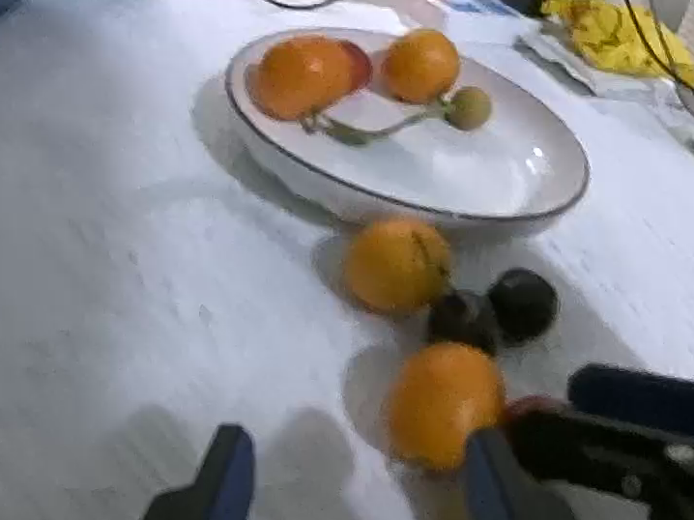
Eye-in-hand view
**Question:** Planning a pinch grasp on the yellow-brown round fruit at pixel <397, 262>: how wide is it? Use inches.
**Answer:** 1.4 inches

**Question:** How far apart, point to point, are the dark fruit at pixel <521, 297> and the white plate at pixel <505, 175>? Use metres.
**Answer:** 0.107 metres

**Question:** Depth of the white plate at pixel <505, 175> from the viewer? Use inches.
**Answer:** 11.4 inches

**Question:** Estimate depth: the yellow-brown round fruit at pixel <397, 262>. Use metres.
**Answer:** 0.189 metres

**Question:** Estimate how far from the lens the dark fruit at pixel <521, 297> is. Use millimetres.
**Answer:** 204 millimetres

